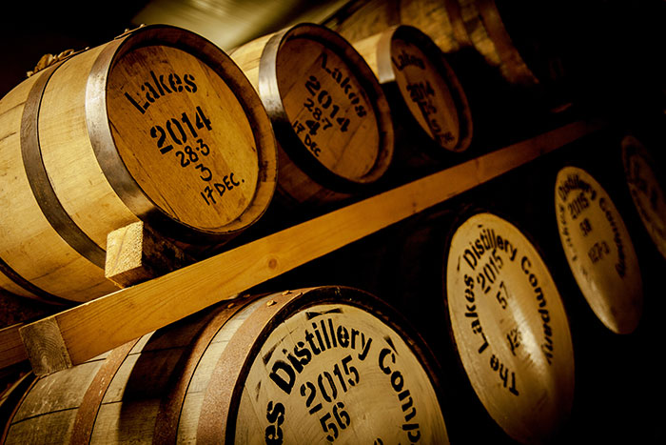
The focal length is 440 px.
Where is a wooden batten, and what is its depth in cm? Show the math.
Position in the image: (267, 255)
Endpoints: (29, 355), (596, 127)
Span in the image = √((596 - 29)² + (355 - 127)²) = 611 px
Real span ≈ 180.0 cm
Depth = focal length · real span / span in the image = 440 · 180.0 / 611 = 129.6 cm
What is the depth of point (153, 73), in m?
1.21
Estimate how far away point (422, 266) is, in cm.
173.4
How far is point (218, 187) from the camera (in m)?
1.27
